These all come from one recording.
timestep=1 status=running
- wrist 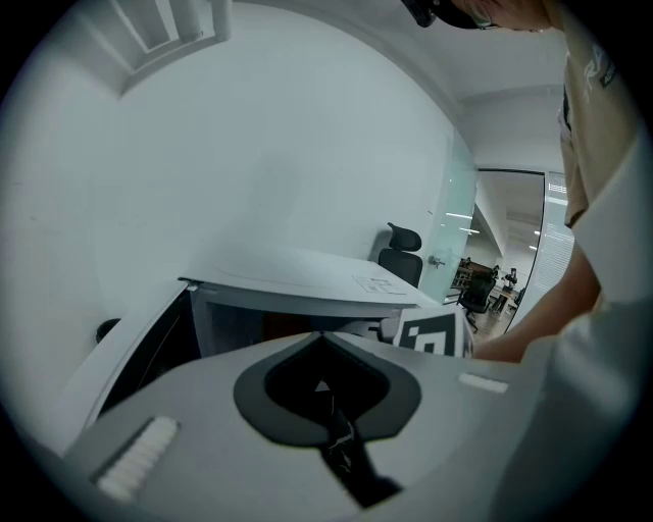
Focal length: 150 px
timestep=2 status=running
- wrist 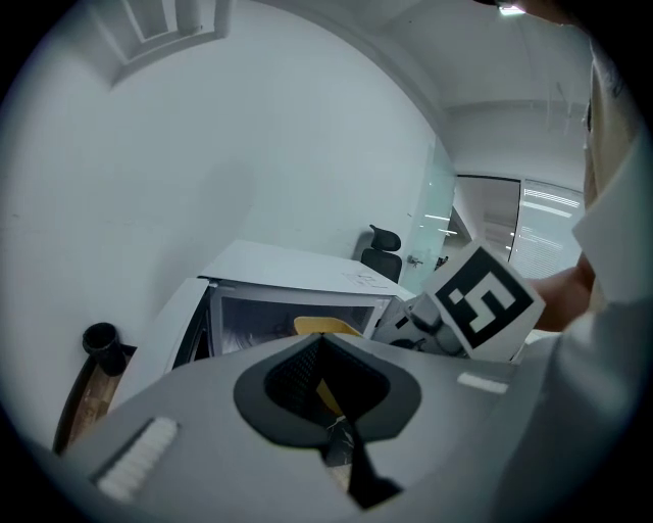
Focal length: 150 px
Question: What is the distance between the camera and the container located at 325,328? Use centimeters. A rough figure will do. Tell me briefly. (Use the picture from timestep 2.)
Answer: Looks like 25 centimetres.

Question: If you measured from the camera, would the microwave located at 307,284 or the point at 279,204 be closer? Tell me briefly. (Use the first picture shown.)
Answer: The microwave located at 307,284.

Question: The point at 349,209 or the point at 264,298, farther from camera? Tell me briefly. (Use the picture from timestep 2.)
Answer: Looks like the point at 349,209.

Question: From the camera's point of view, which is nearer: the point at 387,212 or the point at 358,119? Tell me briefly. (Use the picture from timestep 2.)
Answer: The point at 358,119, I think.

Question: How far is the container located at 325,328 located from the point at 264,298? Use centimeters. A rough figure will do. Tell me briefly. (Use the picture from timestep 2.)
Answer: About 11 centimetres, straight-line.

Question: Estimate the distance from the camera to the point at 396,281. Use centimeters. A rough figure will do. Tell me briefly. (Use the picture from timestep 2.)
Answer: About 118 centimetres.

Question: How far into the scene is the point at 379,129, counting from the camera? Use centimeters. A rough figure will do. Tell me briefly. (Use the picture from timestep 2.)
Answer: Around 90 centimetres.

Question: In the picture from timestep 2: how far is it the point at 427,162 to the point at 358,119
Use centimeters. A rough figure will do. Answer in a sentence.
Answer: I get 95 centimetres.

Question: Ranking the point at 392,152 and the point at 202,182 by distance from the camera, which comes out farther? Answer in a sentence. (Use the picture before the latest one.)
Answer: The point at 392,152 sits farther back.

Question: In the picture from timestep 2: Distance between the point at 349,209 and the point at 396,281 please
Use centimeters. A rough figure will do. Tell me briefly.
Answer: Close to 69 centimetres.

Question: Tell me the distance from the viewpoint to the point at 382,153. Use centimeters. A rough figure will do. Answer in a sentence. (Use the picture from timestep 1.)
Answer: The point at 382,153 sits about 85 centimetres away.

